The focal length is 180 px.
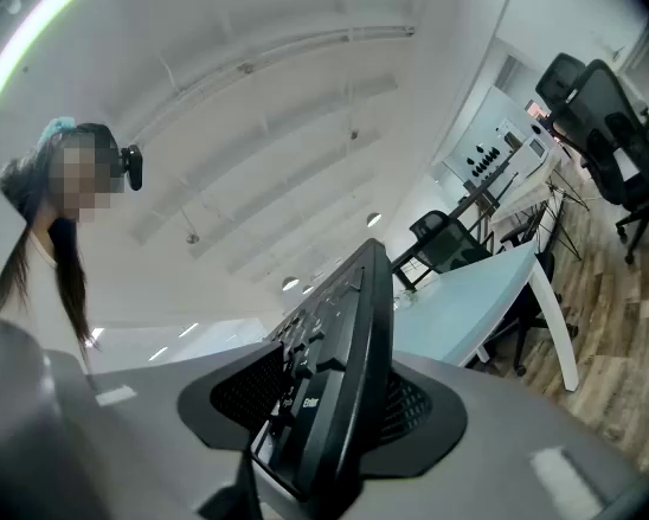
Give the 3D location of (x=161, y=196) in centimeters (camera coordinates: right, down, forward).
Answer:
(-242.4, -95.2, 202.5)

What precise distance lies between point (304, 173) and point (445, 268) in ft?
11.397

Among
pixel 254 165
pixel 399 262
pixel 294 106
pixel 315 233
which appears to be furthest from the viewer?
pixel 315 233

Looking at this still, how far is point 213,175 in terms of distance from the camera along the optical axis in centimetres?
239.5

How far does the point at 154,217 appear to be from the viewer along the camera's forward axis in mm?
2123

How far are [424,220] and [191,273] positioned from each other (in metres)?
4.314

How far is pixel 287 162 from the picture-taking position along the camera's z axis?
3171 millimetres

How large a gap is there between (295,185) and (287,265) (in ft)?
10.119

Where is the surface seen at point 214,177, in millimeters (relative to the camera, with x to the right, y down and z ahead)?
(-1735, -1317, 2427)

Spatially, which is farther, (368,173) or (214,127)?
(368,173)

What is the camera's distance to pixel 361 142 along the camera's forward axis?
372.0 cm

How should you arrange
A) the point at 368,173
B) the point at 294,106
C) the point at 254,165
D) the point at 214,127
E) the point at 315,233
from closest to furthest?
the point at 214,127 < the point at 294,106 < the point at 254,165 < the point at 368,173 < the point at 315,233

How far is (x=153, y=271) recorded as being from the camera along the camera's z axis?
2477 millimetres

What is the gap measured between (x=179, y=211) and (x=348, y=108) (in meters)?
3.462

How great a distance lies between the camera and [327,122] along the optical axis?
2.794 m

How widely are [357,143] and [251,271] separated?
4561 millimetres

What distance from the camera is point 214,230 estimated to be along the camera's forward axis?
336.5 cm

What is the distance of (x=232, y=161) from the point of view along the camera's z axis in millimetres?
2414

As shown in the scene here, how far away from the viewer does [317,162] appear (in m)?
3.629

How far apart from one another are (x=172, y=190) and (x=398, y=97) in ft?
14.951

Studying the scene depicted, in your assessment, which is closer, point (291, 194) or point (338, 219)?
point (291, 194)

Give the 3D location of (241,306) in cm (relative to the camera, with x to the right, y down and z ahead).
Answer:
(-237.1, 132.2, 474.5)
